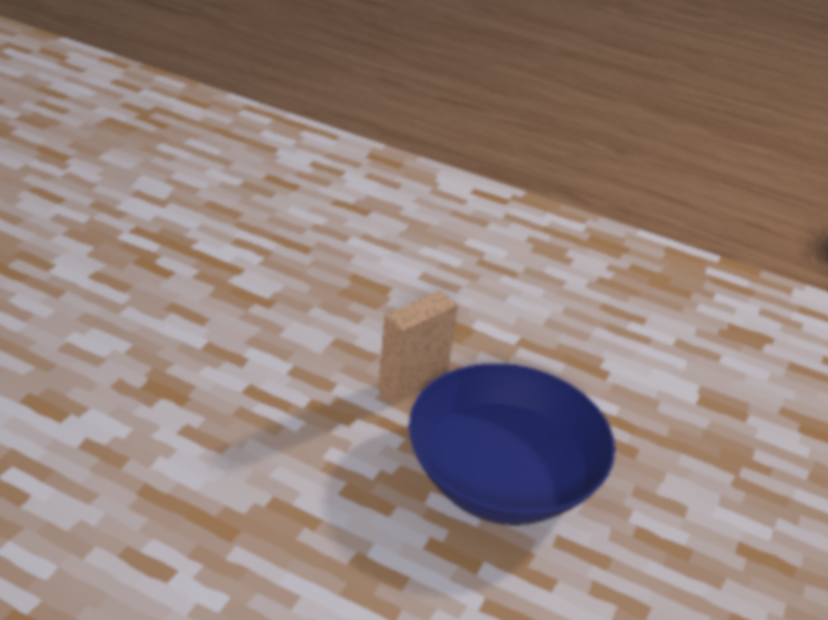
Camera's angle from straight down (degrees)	51°
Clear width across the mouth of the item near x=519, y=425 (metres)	0.099m
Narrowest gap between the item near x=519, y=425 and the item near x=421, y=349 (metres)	0.016m
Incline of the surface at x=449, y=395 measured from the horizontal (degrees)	63°
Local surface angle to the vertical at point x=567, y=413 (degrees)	29°
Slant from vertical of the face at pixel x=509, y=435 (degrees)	90°
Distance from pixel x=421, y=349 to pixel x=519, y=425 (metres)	0.065m
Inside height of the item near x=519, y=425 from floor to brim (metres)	0.019m
